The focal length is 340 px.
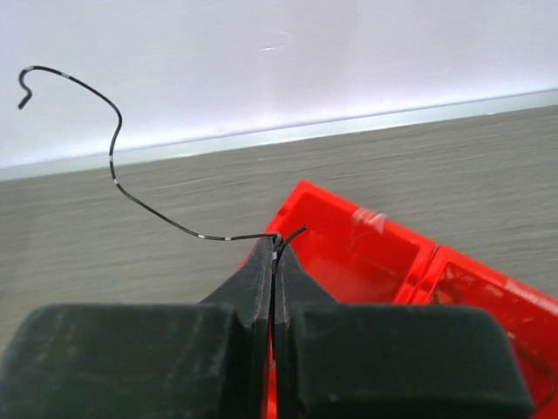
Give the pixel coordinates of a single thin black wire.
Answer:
(112, 169)

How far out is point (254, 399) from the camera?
68mm

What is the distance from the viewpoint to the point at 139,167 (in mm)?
431

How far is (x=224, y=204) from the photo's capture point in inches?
15.23

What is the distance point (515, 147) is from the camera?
0.37 meters

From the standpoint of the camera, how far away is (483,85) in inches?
15.46

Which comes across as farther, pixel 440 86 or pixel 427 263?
pixel 440 86

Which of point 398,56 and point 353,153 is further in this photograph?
point 353,153

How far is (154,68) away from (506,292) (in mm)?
370

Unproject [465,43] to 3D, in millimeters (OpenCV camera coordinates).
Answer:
(188, -169, 344)

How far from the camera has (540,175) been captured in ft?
1.14

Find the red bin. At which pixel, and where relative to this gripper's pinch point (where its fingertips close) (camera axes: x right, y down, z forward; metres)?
(366,253), offset (0.081, 0.022, 0.159)

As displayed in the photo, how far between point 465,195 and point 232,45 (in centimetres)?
27.9

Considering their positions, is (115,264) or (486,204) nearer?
(486,204)

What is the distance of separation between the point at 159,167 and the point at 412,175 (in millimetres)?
300

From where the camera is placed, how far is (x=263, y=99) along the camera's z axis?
1.304 ft

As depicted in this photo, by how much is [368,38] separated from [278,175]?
0.17 meters

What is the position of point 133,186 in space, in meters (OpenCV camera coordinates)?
(-0.180, -0.028, 0.418)

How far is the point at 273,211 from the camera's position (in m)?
0.37
